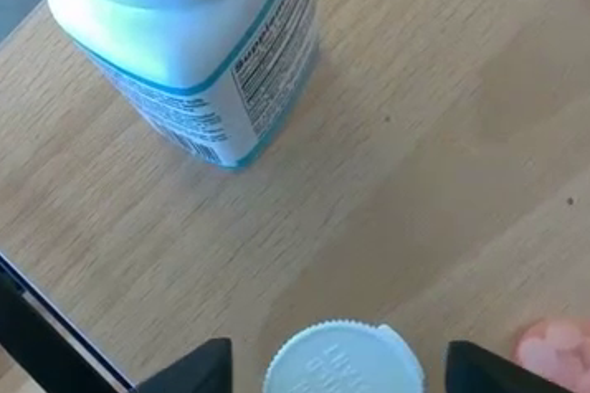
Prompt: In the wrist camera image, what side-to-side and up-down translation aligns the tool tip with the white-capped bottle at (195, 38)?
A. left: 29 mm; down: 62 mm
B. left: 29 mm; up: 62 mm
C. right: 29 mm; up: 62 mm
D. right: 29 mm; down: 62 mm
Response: B.

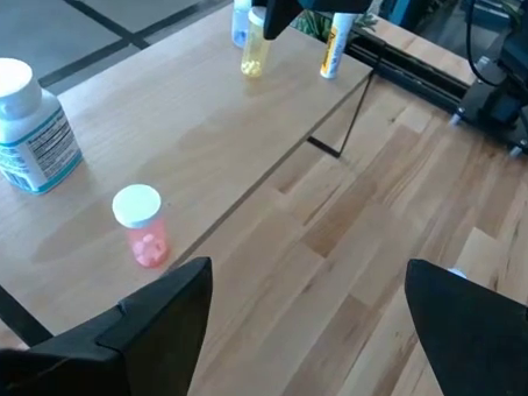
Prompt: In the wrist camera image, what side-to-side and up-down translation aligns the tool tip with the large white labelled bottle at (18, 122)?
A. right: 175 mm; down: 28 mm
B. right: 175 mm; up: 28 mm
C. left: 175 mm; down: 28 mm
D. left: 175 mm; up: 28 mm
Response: D.

